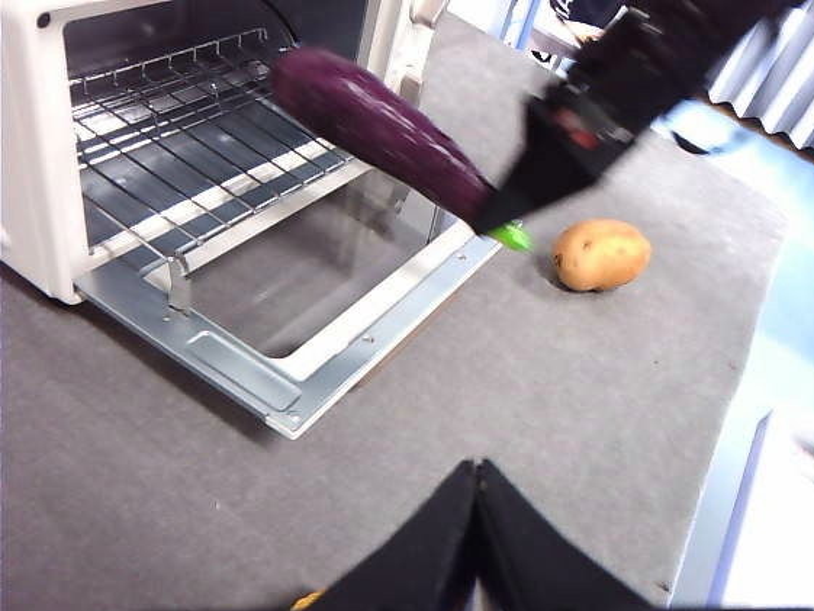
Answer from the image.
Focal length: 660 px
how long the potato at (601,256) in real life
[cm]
8.9 cm.
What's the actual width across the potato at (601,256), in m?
0.063 m.
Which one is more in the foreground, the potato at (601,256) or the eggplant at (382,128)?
The eggplant.
